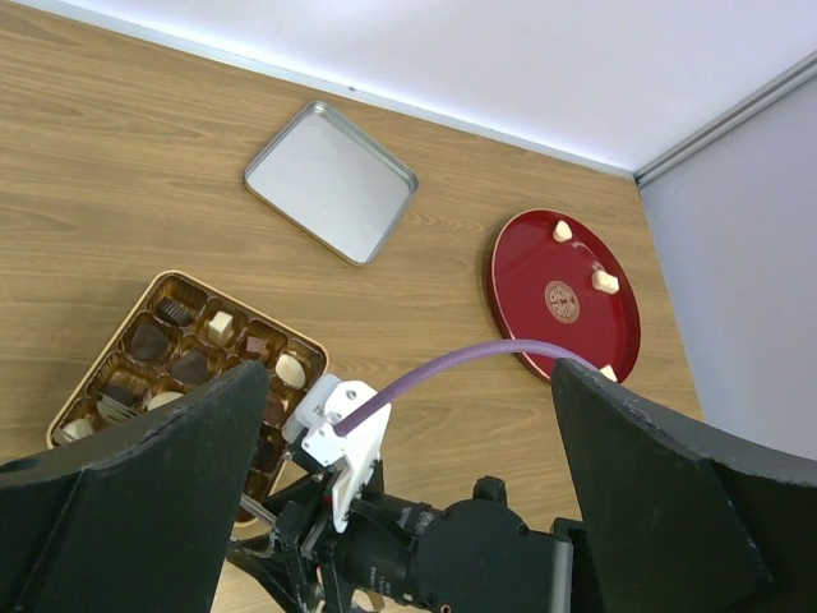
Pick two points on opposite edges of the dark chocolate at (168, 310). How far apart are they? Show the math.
Actual span: about 3.3 cm
Edges: (158, 303), (189, 323)
Apparent span = sqrt((189 - 158)^2 + (323 - 303)^2) = 37 px
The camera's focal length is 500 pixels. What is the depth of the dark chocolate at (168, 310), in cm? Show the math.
Distance from the camera = focal length * actual span / apparent span = 500 * 3.3 / 37 = 44.6 cm
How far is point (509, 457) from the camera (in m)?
0.632
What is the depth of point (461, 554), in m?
0.224
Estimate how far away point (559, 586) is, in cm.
20.8
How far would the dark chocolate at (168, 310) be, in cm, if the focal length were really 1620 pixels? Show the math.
Distance from the camera = focal length * actual span / apparent span = 1620 * 3.3 / 37 = 144.5 cm
